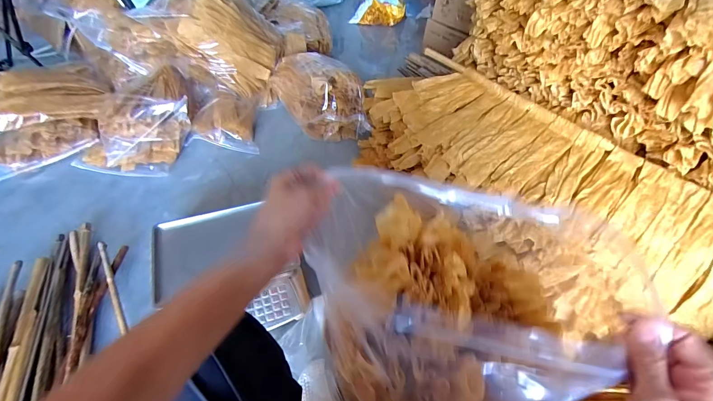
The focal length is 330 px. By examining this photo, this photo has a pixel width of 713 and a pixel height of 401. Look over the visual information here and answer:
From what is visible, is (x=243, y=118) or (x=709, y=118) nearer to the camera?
(x=709, y=118)

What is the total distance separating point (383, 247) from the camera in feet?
1.35

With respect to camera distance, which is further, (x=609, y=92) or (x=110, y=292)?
(x=609, y=92)

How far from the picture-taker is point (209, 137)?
112.2 cm

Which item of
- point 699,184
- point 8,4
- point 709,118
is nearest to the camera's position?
point 709,118

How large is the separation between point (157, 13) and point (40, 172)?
1.997 feet

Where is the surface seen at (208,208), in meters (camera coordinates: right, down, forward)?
(-0.482, 0.027, 1.076)

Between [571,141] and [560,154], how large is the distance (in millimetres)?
56

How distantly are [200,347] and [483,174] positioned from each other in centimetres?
76.2

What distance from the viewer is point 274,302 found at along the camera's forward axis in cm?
79.8

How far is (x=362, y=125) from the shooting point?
123.1 centimetres

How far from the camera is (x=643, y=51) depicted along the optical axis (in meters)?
0.75

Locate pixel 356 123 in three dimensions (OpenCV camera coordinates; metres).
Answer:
(-0.001, -0.289, 1.226)

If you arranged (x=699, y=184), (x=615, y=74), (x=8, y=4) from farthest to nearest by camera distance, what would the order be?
(x=8, y=4) > (x=615, y=74) > (x=699, y=184)

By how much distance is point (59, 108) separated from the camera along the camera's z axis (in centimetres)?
103.6

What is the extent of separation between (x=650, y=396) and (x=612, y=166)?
0.77 metres

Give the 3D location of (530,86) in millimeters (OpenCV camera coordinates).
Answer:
(553, -361, 1030)

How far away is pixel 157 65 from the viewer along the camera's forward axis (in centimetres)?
117.4

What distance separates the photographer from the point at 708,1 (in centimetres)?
67.6

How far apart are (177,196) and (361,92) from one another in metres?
0.71

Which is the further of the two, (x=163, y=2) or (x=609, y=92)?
(x=163, y=2)

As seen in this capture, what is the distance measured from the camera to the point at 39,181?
98.0cm
